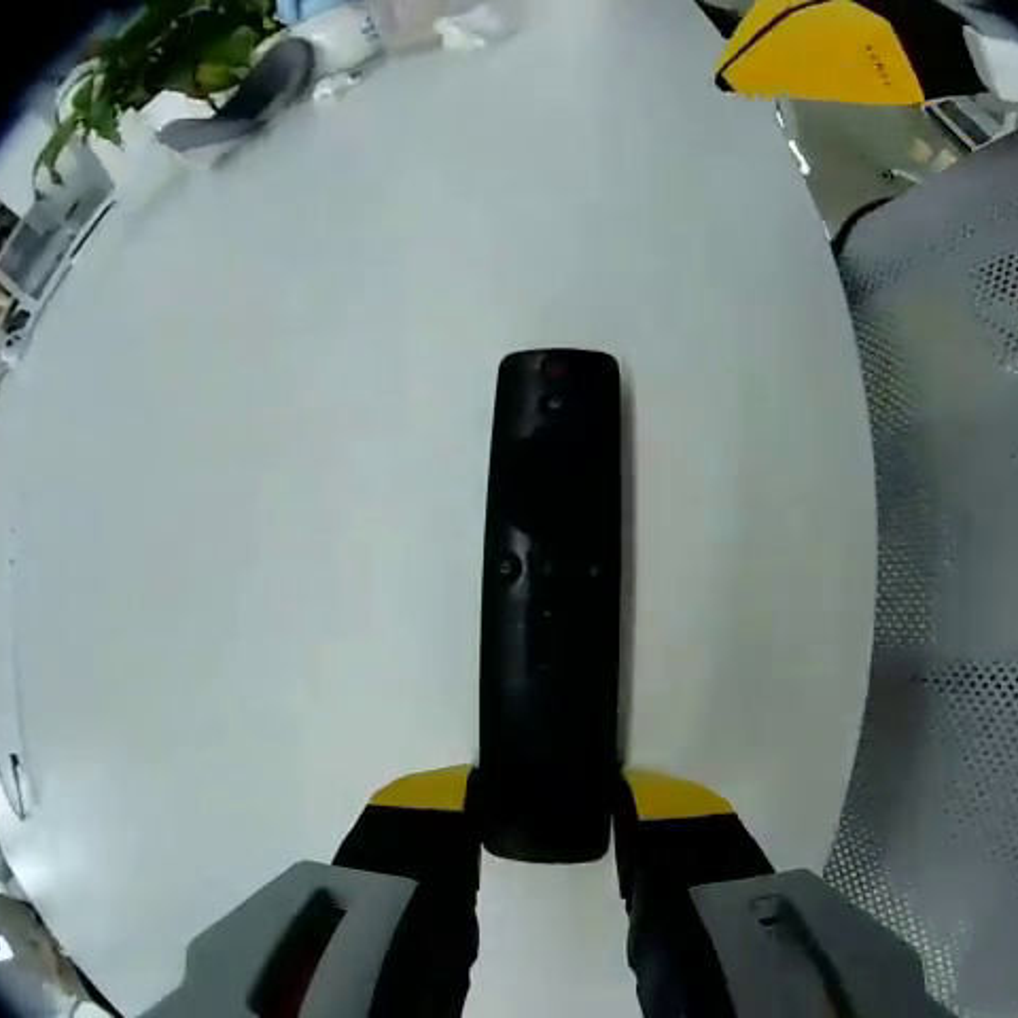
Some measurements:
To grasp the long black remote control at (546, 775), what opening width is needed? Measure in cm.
3.5 cm.
